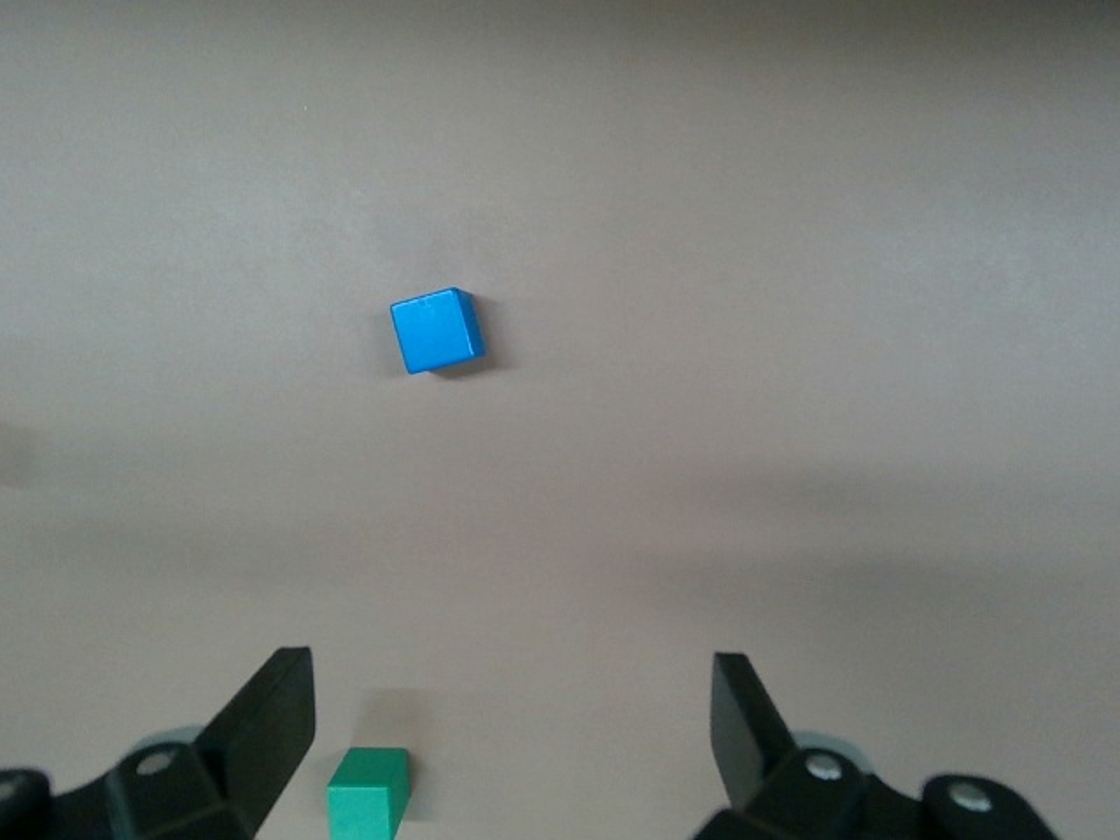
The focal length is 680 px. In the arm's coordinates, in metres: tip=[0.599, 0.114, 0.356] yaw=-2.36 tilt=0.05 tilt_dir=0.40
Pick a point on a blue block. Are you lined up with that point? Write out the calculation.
Blue block: at (438, 324)
Spot straight below the gripper: (569, 455)
Offset right in the image ≈ -0.086 m
Offset up in the image ≈ 0.098 m
Image right, in the arm's axes = (cos(yaw), sin(yaw)) = (cos(-2.36), sin(-2.36)) = (-0.710, -0.704)
Image up, in the arm's axes = (-sin(yaw), cos(yaw)) = (0.704, -0.710)
Move = offset right × image right + offset up × image up = -0.086 × (-0.710, -0.704) + 0.098 × (0.704, -0.710) = (0.130, -0.009) m
Target = tip + move = (0.599, 0.114) + (0.130, -0.009) = (0.729, 0.105) m
Distance to move = √(0.130² + (-0.009)²) = 0.130 m
Lined up (within 0.02 m)? 0.130 ≥ 0.02, so no
